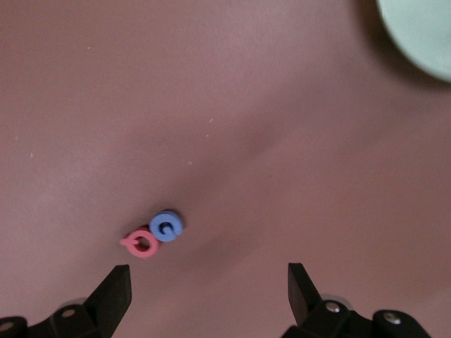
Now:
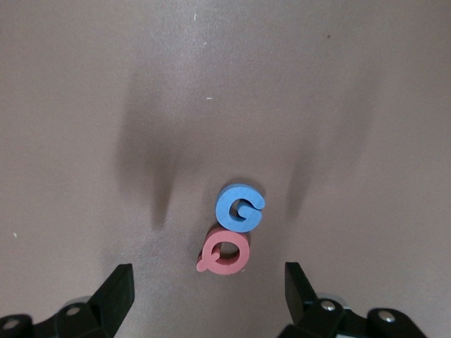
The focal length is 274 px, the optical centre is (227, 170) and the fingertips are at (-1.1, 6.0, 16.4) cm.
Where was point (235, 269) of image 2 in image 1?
[140, 255]
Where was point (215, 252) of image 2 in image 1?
[136, 240]
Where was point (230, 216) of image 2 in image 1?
[157, 227]
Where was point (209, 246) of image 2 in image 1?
[135, 234]
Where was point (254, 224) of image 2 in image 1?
[168, 239]
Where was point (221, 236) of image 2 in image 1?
[145, 234]
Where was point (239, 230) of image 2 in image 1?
[157, 237]
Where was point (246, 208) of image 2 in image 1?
[168, 229]
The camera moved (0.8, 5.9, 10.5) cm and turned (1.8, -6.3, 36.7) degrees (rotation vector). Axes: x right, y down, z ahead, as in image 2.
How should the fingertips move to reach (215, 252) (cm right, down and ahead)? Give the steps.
In image 1: (136, 240)
Lens distortion: small
Corrected for the turn = (136, 240) rotated by (-1.8, 6.3, -36.7) degrees = (227, 278)
Disparity in y = 278 − 252 = 26 px
Pixels from centre = 278 − 170 = 108 px
Depth = (focal length × move down − pixels from centre × move ahead) / disparity = (274 × 5.9 − 108 × 10.5) / 26 = (1616.6 − 1134) / 26 = 482.6 / 26 = 18.6 cm
Right of the camera = (x − centre x) × depth / focal length = (215 − 227) × 18.6 / 274 = -0.8 cm
Down from the camera = (y − centre y) × depth / focal length = (252 − 170) × 18.6 / 274 = 5.6 cm
From the fingertips = (right, down, depth) − fingertips = (-0.8, 5.6, 18.6) − (-1.1, 6.0, 16.4) = (0.3, -0.4, 2.2) cm
Would closing now pinch that exact spot? no
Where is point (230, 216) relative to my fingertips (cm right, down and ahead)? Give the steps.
In image 1: (157, 227)
Lens distortion: small
Corrected for the turn = (157, 227) rotated by (-1.8, 6.3, -36.7) degrees = (236, 256)
Disparity in y = 256 − 216 = 40 px
Pixels from centre = 256 − 170 = 86 px
Depth = (focal length × move down − pixels from centre × move ahead) / disparity = (274 × 5.9 − 86 × 10.5) / 40 = (1616.6 − 903) / 40 = 713.6 / 40 = 17.8 cm
Right of the camera = (x − centre x) × depth / focal length = (230 − 227) × 17.8 / 274 = 0.2 cm
Down from the camera = (y − centre y) × depth / focal length = (216 − 170) × 17.8 / 274 = 3.0 cm
From the fingertips = (right, down, depth) − fingertips = (0.2, 3.0, 17.8) − (-1.1, 6.0, 16.4) = (1.3, -3.0, 1.4) cm
Would closing now pinch that exact spot? no
